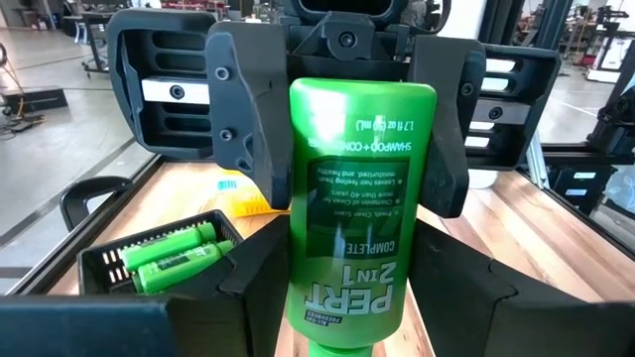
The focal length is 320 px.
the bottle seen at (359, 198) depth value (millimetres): 78
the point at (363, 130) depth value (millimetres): 74
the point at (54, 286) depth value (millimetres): 362
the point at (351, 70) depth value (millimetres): 138
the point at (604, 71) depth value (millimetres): 4633
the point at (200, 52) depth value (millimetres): 137
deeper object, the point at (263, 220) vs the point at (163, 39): point at (263, 220)
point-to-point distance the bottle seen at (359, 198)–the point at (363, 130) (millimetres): 17
